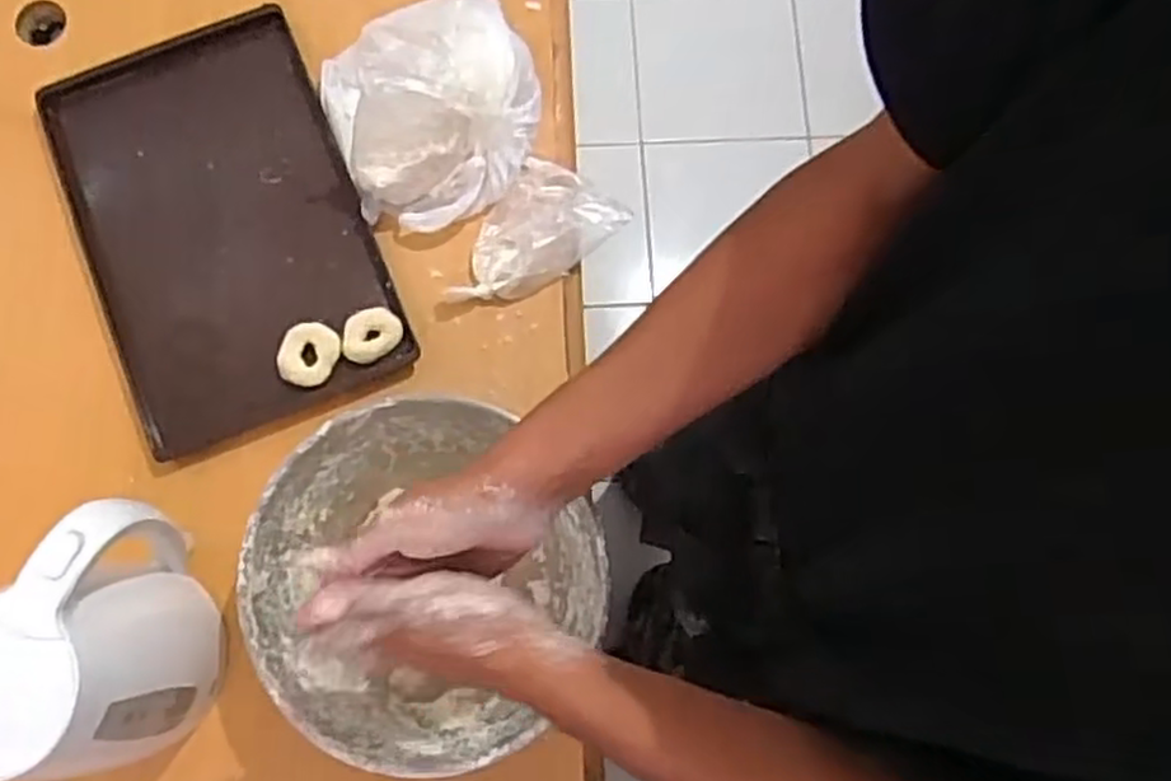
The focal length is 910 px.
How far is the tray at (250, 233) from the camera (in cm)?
81.5
